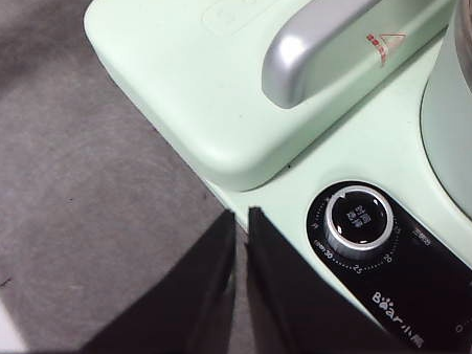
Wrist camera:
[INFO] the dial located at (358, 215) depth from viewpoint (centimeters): 23.2
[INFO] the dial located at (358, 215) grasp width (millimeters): 32
